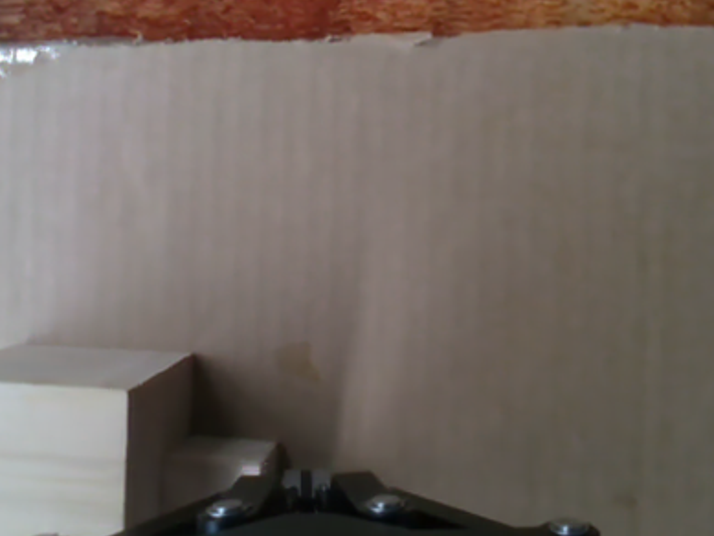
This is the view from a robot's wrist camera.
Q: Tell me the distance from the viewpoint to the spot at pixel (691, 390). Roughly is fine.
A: 0.26 metres
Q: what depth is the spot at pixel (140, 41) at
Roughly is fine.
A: 0.27 metres
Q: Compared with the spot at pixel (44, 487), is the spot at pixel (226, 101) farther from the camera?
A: Yes
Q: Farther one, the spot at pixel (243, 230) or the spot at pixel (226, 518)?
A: The spot at pixel (243, 230)
